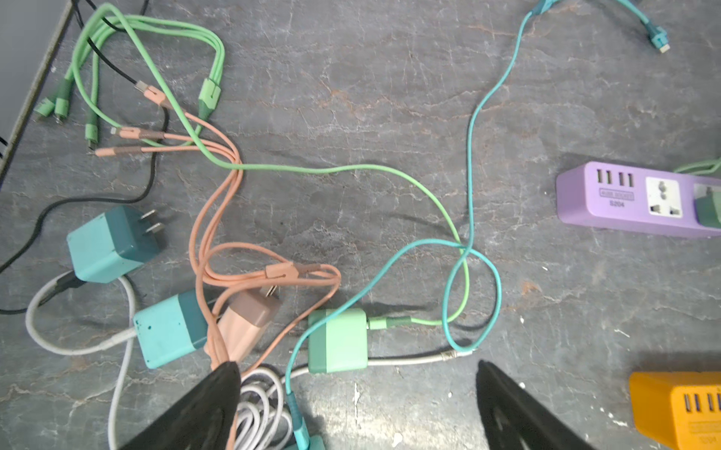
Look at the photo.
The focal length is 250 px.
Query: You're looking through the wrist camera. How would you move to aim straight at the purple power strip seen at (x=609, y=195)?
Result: 23 cm to the right, 1 cm up
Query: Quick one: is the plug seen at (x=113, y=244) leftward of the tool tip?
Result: yep
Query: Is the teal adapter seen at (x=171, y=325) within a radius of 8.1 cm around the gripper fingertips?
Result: nope
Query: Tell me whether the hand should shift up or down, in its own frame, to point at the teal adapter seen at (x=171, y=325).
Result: down
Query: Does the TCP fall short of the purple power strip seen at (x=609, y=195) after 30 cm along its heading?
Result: nope
